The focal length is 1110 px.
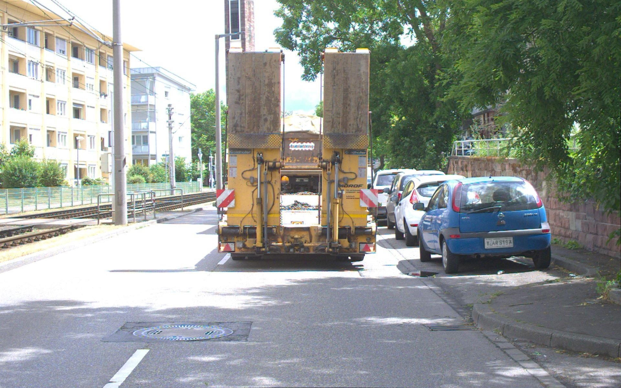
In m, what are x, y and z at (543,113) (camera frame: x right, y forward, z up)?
(2.07, 9.76, 0.67)

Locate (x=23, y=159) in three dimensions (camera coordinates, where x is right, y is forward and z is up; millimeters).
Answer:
(-17186, 66794, 1816)

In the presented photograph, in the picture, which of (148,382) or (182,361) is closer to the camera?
(148,382)

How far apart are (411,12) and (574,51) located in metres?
33.5

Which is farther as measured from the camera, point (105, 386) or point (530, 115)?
point (530, 115)

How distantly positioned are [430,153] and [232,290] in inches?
1076

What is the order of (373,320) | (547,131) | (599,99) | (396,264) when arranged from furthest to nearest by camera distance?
(396,264) > (373,320) > (547,131) > (599,99)

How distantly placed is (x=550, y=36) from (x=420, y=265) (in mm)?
9769

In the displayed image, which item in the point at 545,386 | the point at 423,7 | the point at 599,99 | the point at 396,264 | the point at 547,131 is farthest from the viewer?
the point at 423,7

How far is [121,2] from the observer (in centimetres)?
3192

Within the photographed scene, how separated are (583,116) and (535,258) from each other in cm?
757

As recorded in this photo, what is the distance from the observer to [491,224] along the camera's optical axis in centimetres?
1635

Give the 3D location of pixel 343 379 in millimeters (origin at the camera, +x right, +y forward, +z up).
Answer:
(262, 8414, -1430)

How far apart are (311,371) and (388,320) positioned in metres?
3.14

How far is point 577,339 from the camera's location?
9423 millimetres

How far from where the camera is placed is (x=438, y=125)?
40.9 m

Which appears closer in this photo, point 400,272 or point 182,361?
point 182,361

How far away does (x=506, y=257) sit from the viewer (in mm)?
16627

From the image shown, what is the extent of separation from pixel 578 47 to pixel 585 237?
33.6 feet

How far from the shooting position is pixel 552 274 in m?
16.2

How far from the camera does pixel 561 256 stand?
1786cm

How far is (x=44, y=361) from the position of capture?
9.11 metres

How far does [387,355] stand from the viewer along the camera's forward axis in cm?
944
